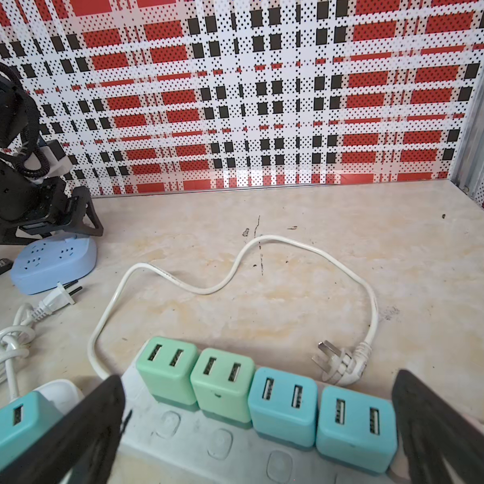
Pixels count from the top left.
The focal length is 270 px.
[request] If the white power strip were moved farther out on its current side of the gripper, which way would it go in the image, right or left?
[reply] left
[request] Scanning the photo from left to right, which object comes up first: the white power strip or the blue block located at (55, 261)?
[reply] the blue block
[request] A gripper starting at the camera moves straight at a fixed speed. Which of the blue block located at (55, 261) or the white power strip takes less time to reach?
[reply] the white power strip
